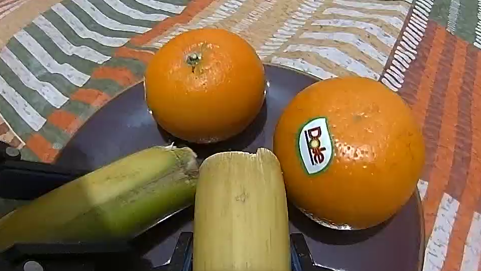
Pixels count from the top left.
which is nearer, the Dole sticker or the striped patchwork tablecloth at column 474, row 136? the Dole sticker
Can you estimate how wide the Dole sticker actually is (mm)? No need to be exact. 13 mm
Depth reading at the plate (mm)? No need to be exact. 127 mm
